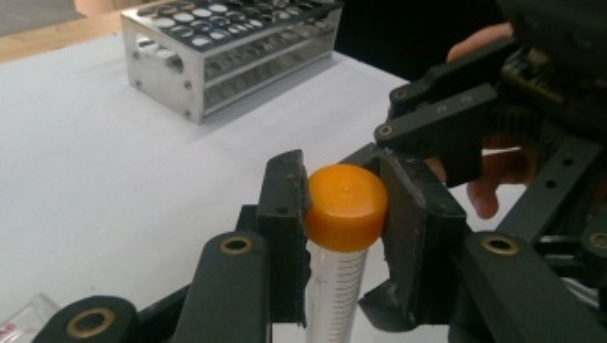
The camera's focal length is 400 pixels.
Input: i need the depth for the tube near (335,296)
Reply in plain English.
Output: The tube near (335,296) is at a depth of 0.110 meters.
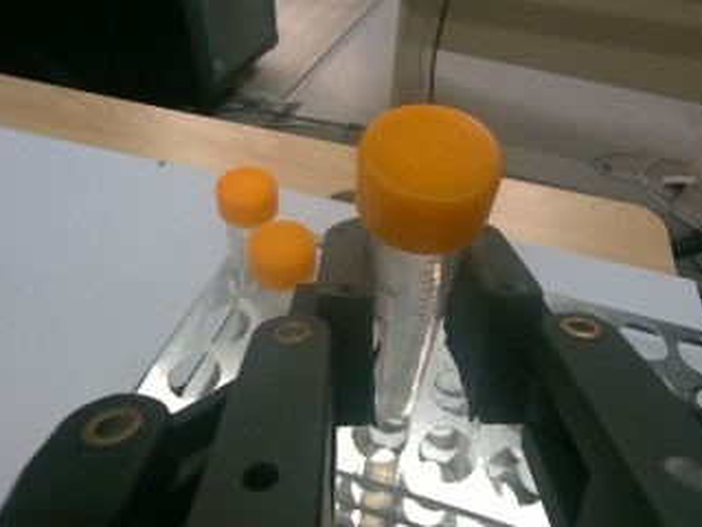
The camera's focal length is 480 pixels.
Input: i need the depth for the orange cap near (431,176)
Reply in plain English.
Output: The orange cap near (431,176) is at a depth of 0.056 meters.
